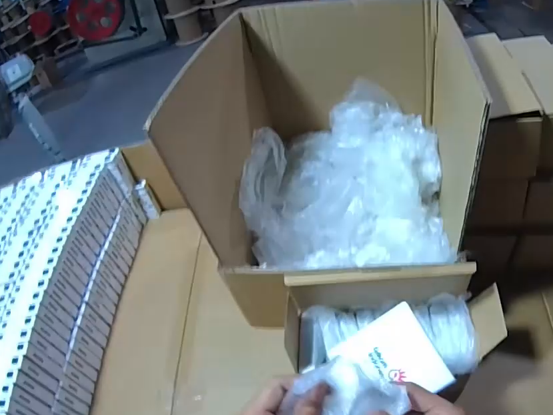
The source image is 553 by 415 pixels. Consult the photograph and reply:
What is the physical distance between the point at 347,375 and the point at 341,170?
0.39 metres

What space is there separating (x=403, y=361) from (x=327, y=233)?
0.27 meters

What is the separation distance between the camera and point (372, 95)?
634 millimetres

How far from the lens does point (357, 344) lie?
349 millimetres

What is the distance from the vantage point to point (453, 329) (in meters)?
0.45

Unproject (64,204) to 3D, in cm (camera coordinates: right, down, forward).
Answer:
(-39.1, -1.9, 68.9)

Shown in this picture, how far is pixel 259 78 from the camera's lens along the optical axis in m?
0.65

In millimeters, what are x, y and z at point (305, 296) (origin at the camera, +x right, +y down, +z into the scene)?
(36, 111, 509)

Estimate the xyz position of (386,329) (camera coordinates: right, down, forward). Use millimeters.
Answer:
(97, 107, 342)

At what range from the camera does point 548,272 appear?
57.7cm

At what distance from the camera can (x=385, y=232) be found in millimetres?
587

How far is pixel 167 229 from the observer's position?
2.755 feet

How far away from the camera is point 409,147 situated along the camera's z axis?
0.60 m

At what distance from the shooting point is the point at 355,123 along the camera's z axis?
2.114 feet
